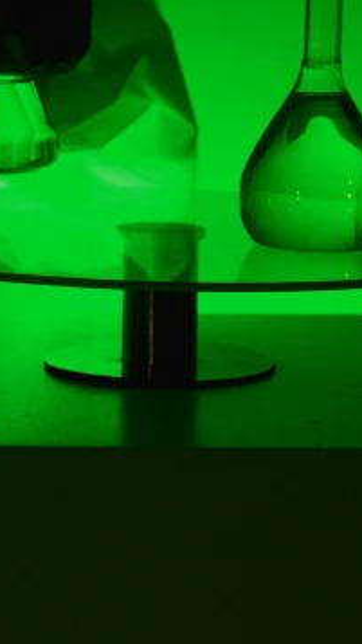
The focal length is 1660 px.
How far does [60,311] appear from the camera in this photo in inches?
53.8

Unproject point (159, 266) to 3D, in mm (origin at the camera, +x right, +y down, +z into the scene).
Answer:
(-13, -33, 978)

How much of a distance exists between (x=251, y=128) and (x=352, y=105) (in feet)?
1.15

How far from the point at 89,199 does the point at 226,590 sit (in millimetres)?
421

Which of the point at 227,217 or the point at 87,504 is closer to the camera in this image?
the point at 87,504

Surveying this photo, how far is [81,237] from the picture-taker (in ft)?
3.56

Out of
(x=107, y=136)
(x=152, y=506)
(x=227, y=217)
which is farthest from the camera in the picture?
(x=107, y=136)

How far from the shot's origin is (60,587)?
0.95 metres

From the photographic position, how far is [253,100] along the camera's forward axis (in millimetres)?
1384

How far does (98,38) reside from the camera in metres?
1.38

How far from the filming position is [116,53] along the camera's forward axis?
1.38 m

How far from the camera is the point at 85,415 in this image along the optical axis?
101 centimetres

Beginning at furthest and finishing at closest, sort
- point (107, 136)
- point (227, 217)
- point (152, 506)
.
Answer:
1. point (107, 136)
2. point (227, 217)
3. point (152, 506)

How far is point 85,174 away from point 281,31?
20cm

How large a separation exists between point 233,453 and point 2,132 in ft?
1.06

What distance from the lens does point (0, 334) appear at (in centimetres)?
124

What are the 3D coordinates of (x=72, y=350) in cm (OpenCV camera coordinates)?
(-8, 2, 117)

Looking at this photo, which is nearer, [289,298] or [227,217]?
[227,217]

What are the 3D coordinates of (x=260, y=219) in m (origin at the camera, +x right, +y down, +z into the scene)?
(0.05, -0.06, 1.04)

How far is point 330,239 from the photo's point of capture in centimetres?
101

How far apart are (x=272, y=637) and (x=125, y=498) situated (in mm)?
115

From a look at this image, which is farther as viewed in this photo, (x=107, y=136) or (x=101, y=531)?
(x=107, y=136)

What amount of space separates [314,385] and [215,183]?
340 millimetres
